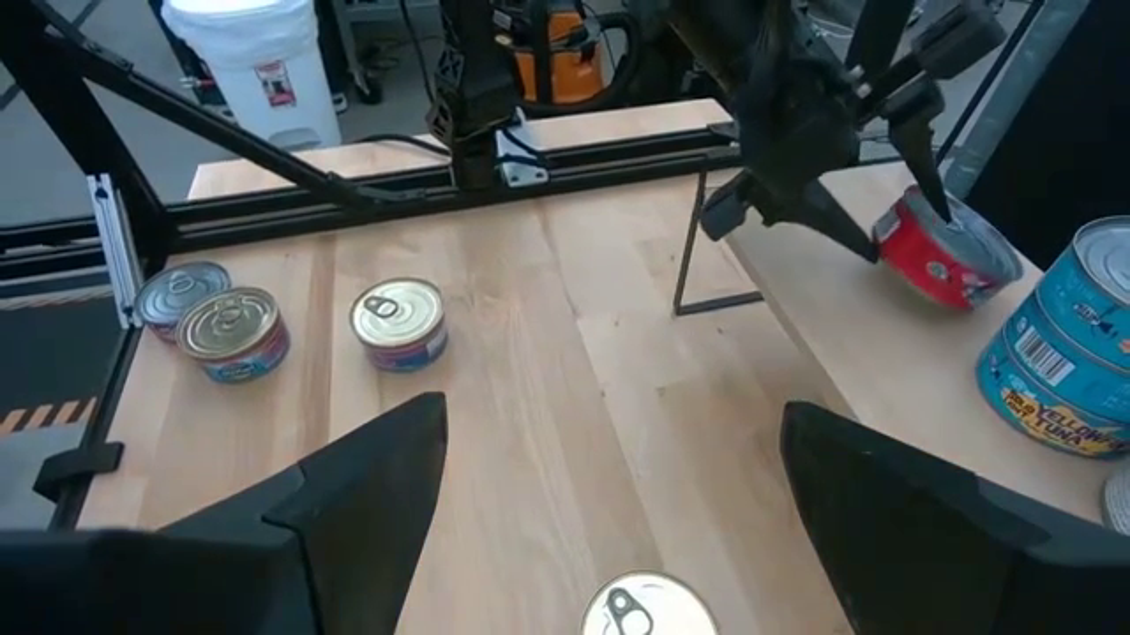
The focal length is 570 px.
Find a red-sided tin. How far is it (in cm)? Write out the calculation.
Location: (950, 256)
Opposite edges: (894, 205), (995, 293)
Apparent size = √((995 − 894)² + (293 − 205)²) = 134 px
Real size ≈ 7.9 cm
Distance = focal length × real size / apparent size = 570 × 7.9 / 134 = 33.6 cm
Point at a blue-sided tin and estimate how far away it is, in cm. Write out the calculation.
Location: (1084, 380)
Opposite edges: (1052, 391), (1086, 351)
Apparent size = √((1086 − 1052)² + (391 − 351)²) = 52 px
Real size ≈ 2.6 cm
Distance = focal length × real size / apparent size = 570 × 2.6 / 52 = 28.5 cm
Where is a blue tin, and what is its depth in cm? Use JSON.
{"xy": [1069, 429], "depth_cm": 28.9}
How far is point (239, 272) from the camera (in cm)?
61.7
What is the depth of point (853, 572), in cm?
8.5
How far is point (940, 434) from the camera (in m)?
0.309
